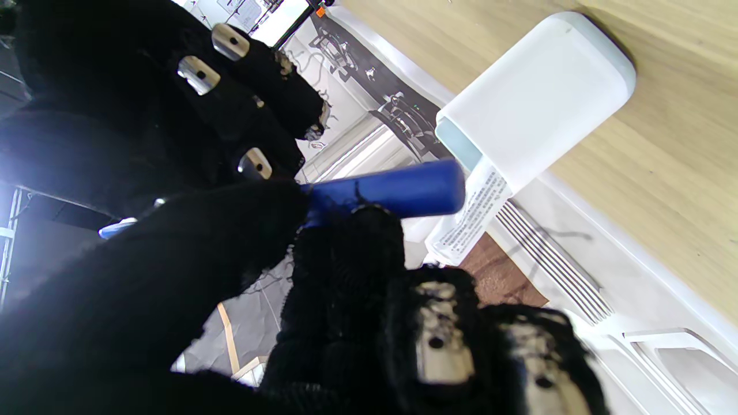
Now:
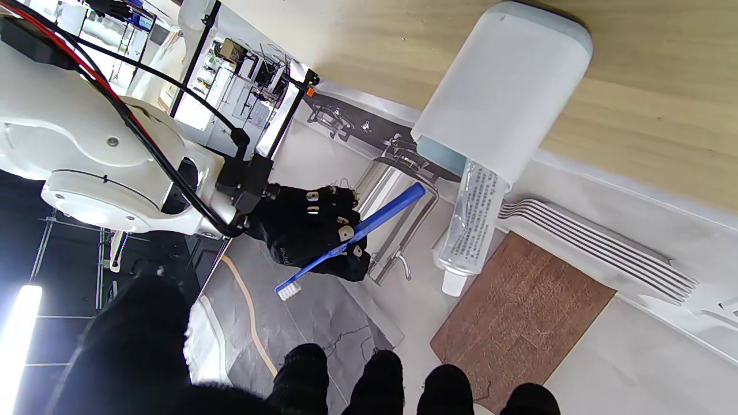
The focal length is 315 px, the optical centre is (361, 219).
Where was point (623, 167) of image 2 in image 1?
[596, 199]
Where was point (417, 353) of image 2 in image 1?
hidden
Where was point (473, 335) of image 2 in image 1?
hidden
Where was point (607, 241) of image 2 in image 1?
[556, 257]
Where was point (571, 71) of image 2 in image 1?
[606, 108]
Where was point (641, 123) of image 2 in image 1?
[633, 170]
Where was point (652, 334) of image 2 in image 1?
hidden
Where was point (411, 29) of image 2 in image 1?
out of view
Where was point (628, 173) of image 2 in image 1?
[597, 205]
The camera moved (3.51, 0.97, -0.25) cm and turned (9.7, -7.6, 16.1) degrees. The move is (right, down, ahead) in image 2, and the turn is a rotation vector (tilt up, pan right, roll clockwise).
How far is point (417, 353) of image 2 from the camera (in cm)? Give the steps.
In image 1: hidden, so can't triangulate
Depth: about 61.0 cm
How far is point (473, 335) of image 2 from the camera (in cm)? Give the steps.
In image 1: hidden, so can't triangulate
Depth: about 53.7 cm
